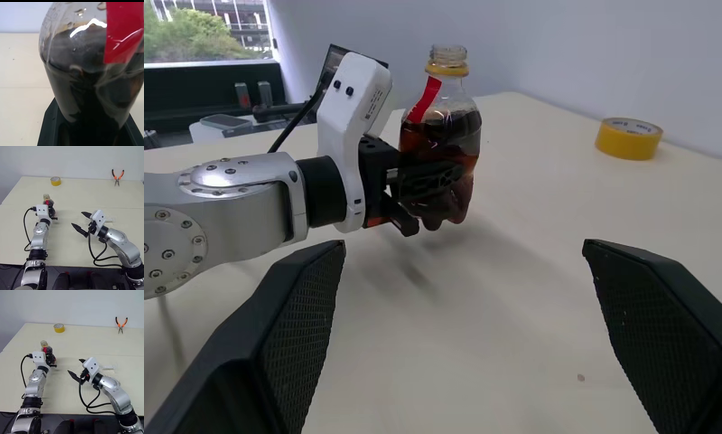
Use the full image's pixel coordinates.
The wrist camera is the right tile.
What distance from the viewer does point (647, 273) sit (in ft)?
0.248

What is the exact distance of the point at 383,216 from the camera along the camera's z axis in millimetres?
284

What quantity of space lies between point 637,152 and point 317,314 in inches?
24.15

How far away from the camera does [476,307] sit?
0.952 feet

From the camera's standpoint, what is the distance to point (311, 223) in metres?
0.258

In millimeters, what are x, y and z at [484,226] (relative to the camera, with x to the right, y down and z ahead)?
(62, 11, 390)

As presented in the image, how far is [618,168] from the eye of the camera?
538mm

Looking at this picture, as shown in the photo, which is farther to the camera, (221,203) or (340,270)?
(221,203)

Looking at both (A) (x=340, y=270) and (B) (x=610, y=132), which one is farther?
(B) (x=610, y=132)

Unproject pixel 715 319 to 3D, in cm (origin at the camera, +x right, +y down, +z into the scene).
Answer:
(5.1, 1.8, 6.2)

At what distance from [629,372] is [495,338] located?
193mm

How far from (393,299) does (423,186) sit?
96mm

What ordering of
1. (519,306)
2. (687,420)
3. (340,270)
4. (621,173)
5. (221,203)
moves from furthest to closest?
1. (621,173)
2. (519,306)
3. (221,203)
4. (340,270)
5. (687,420)

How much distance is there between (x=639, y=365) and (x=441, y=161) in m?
0.235

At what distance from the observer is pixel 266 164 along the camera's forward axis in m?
0.234

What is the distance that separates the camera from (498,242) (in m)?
0.366

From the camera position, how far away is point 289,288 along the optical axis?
7.0 cm
